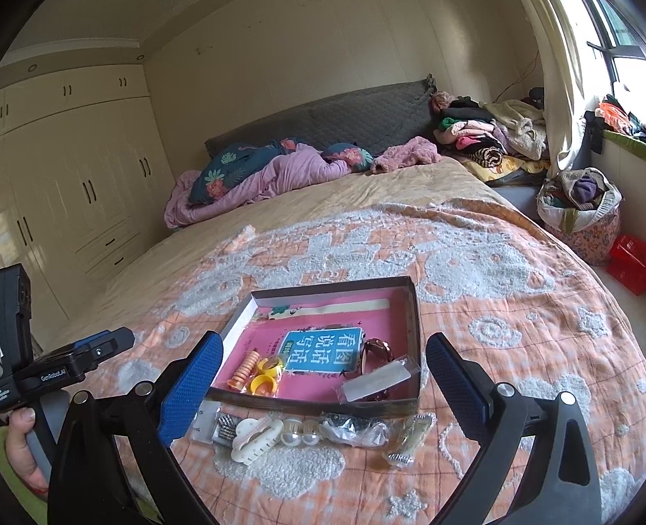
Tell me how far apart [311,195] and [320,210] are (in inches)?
14.16

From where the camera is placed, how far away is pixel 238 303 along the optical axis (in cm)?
54.0

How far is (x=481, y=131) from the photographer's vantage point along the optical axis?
3.975 feet

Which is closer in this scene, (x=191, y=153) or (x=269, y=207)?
(x=269, y=207)

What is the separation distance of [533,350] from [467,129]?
1528 mm

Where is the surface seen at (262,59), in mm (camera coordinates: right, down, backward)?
(-587, -1957, -1855)

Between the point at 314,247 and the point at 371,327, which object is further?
the point at 314,247

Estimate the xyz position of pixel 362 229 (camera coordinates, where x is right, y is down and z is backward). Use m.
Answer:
(0.113, -0.096, -0.733)

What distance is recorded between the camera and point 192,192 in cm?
151.1

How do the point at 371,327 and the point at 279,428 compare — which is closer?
the point at 279,428

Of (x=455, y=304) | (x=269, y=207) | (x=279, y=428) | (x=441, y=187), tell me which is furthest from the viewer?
(x=269, y=207)

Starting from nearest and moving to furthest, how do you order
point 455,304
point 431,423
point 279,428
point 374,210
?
point 431,423
point 279,428
point 455,304
point 374,210

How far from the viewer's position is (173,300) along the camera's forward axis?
640 millimetres

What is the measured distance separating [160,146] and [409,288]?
10.585ft

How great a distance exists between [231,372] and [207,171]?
4.979 ft

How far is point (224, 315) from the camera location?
1.666 ft

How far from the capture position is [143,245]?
2192 mm

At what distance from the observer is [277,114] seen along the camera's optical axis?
2.008m

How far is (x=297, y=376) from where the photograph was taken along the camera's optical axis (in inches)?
12.79

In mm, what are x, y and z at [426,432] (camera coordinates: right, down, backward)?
(102, 167, -198)

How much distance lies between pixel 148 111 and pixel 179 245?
7.700 ft

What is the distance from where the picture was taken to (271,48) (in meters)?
1.787

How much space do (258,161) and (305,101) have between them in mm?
925
